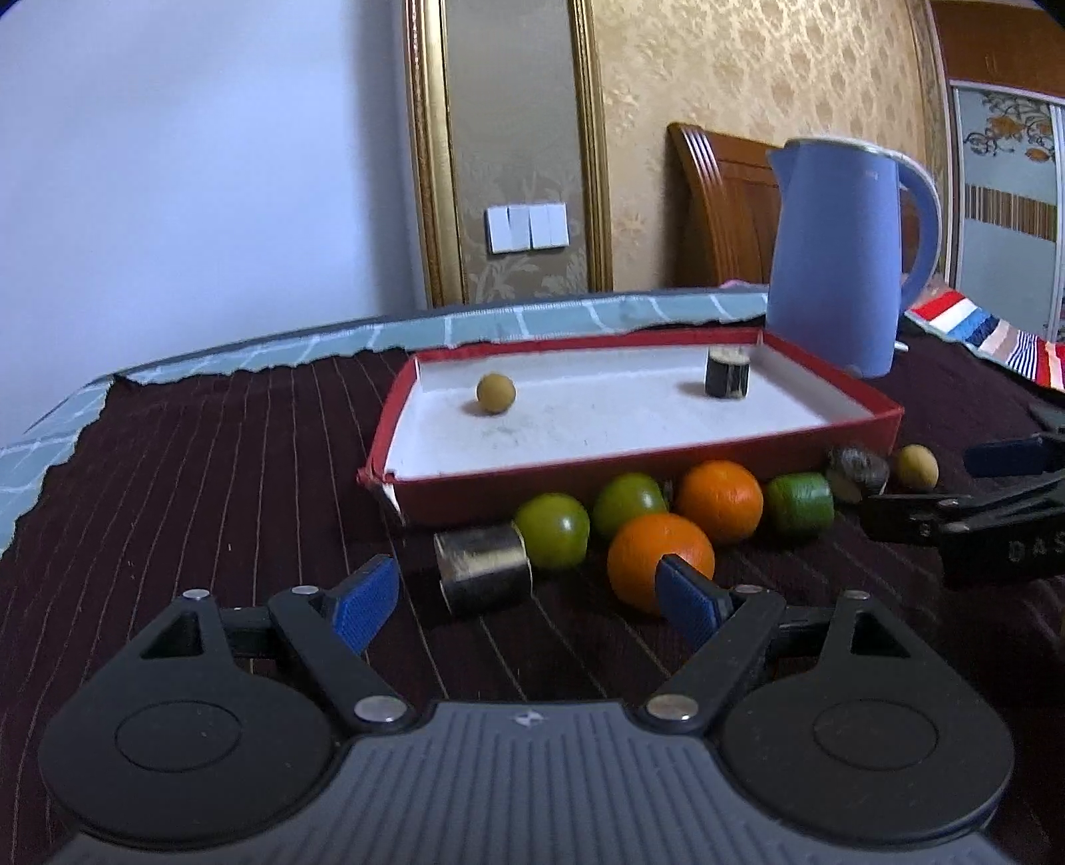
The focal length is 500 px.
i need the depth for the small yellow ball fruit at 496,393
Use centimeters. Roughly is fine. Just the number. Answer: 35
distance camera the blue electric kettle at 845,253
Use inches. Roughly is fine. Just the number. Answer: 15
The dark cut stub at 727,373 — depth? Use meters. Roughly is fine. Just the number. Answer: 0.35
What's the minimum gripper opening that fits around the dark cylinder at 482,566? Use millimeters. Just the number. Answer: 35
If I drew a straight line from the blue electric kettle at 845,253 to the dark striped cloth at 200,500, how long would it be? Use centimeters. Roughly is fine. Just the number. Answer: 56
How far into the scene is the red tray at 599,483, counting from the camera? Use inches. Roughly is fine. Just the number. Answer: 9
